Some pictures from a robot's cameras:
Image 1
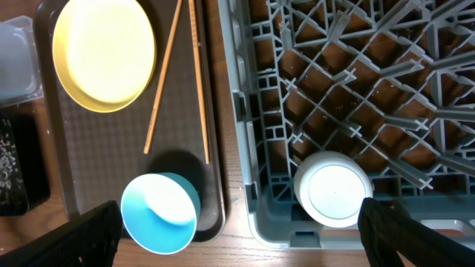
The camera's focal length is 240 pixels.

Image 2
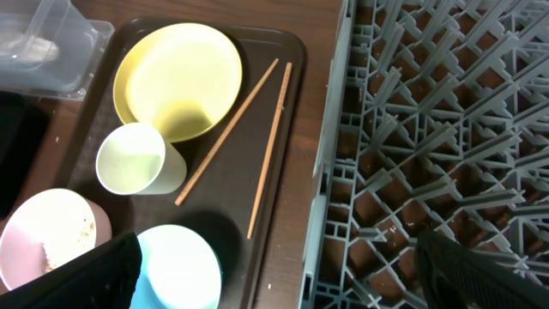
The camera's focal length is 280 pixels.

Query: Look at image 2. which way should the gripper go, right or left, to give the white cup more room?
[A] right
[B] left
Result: A
